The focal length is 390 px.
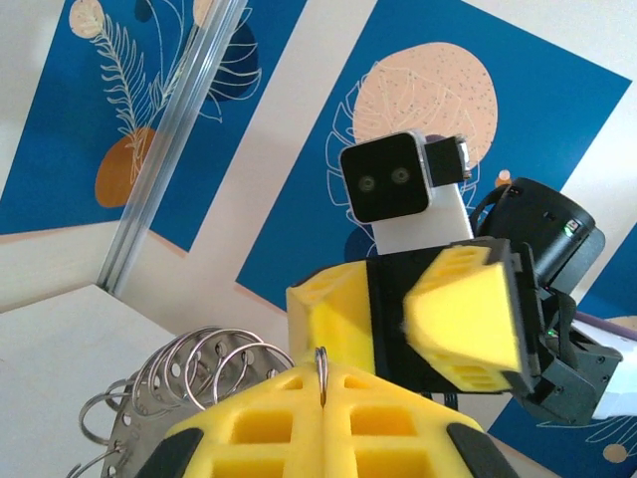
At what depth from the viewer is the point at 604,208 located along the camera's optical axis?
622mm

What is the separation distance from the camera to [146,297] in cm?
80.6

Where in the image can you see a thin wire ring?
[321, 364]

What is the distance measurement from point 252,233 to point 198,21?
0.379 m

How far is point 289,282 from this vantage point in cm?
74.1

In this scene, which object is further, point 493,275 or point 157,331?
point 157,331

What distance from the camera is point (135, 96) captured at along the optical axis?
0.622 metres

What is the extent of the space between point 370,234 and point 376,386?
62.9cm

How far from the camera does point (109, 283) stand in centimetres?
79.2

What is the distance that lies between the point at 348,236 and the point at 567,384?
19.17 inches

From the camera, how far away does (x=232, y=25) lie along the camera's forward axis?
697 mm

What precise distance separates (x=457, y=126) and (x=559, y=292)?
465mm

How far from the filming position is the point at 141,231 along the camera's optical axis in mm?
782

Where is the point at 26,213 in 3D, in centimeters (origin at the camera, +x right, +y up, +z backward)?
(-41.1, 3.5, -54.3)

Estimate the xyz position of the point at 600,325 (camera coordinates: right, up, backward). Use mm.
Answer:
(227, -70, -312)

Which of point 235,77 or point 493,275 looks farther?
point 235,77

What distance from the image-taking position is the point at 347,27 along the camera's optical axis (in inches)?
26.20

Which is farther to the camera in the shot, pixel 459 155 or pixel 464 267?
pixel 459 155
